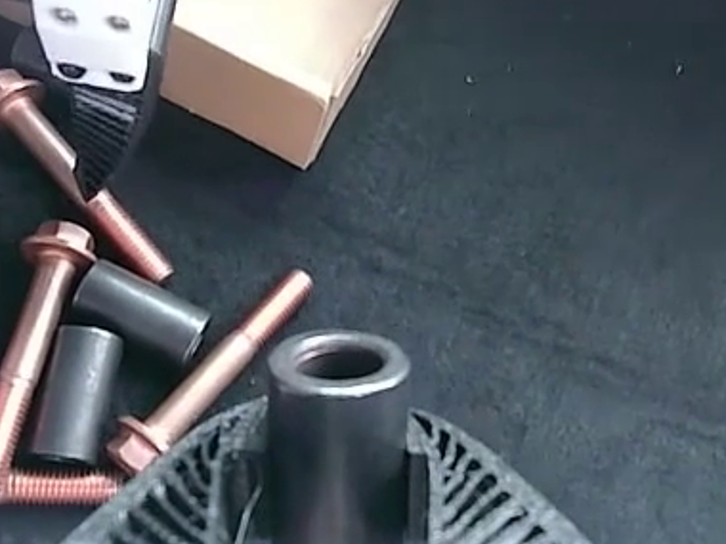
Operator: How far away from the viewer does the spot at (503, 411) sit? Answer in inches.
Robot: In this image, the depth of the spot at (503, 411) is roughly 10.7 inches.
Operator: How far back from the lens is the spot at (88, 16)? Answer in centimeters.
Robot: The distance from the camera to the spot at (88, 16) is 19.4 centimeters.
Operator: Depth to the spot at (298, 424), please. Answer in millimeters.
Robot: Seen from the camera, the spot at (298, 424) lies at a depth of 111 millimeters.
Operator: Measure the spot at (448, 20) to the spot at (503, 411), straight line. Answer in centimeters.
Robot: The Euclidean distance from the spot at (448, 20) to the spot at (503, 411) measures 14.6 centimeters.
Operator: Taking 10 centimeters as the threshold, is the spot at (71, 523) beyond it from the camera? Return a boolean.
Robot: true
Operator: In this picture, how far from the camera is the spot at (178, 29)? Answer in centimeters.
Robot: The depth of the spot at (178, 29) is 24.9 centimeters.
